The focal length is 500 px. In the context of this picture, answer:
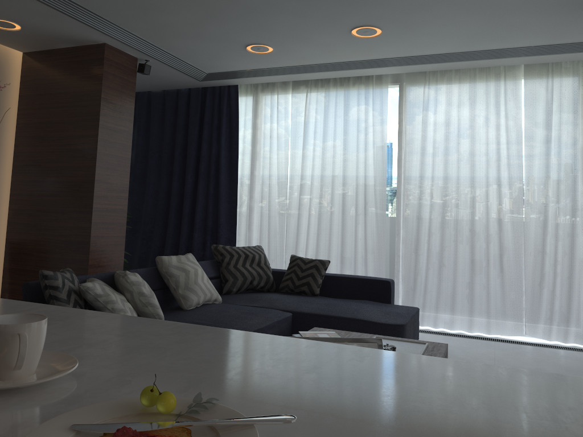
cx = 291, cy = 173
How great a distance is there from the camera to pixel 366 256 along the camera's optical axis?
17.0 ft

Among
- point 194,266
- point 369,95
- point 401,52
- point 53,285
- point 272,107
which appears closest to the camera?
point 53,285

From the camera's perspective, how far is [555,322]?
450cm

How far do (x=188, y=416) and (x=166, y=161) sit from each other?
5772mm

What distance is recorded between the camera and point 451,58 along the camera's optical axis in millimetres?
4664

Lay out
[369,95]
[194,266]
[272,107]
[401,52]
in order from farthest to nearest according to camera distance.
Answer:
[272,107] > [369,95] > [401,52] > [194,266]

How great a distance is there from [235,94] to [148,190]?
5.30ft

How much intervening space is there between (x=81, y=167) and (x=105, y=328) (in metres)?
3.83

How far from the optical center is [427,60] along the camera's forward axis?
4.74 metres

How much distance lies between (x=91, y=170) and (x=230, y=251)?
1454mm

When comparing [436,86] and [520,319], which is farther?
[436,86]

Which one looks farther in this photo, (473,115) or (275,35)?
(473,115)

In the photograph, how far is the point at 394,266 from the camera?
17.1 feet

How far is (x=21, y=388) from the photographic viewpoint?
694mm

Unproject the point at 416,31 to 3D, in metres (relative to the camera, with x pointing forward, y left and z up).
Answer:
(4.04, -1.00, 1.14)

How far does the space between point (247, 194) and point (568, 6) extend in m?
3.68

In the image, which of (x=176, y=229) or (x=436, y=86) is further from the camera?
(x=176, y=229)

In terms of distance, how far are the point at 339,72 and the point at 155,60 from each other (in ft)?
6.16

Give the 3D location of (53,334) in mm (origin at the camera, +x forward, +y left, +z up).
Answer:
(1002, 475, -321)

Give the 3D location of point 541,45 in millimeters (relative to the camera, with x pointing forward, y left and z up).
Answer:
(4243, -2107, 1079)

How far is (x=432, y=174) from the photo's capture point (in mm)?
5001

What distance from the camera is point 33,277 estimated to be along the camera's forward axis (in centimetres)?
465

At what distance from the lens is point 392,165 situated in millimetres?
5334
